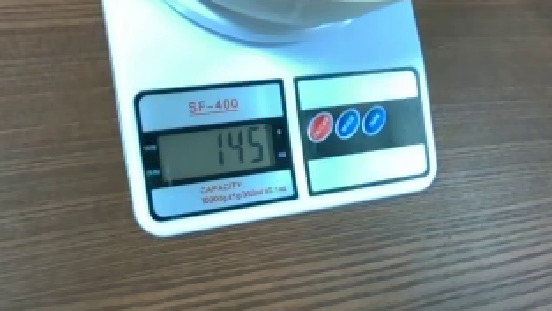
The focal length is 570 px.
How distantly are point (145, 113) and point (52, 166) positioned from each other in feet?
0.155

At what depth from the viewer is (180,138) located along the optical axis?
248mm

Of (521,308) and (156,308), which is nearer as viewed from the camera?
(156,308)

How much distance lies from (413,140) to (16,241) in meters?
0.189

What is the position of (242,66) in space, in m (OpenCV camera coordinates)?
(-0.015, -0.040, 0.259)

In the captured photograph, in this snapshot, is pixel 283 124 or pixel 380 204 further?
pixel 380 204

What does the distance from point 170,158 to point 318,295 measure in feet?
0.322

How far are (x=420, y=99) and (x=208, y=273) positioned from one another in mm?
135

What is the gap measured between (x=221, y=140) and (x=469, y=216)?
0.482 feet

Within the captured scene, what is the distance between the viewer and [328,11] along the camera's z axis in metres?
0.200

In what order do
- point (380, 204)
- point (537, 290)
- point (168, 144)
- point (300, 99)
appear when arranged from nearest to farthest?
point (168, 144), point (300, 99), point (380, 204), point (537, 290)

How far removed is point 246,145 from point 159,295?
0.252ft

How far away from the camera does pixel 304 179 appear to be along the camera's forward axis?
0.267m

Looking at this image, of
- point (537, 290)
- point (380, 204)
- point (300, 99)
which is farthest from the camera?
point (537, 290)

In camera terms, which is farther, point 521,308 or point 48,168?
point 521,308

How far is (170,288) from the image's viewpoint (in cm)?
25.4

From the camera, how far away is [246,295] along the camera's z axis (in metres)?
0.264

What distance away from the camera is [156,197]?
243 mm

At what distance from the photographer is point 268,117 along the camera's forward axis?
0.262m

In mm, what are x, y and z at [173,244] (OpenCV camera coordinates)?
(-46, 40, 258)

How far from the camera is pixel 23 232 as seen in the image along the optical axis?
0.239m

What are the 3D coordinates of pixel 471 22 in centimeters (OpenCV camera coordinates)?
(11.3, -7.7, 33.3)

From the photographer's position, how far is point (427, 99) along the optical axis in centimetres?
29.1
